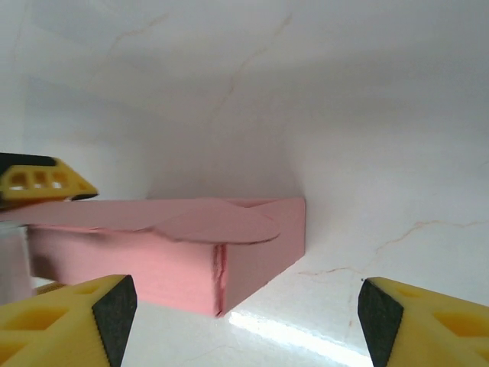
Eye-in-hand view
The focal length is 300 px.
| range to the long pink slab located at (195, 255) (cm) | 12.0 |
| left or right the long pink slab located at (195, 255) | left |
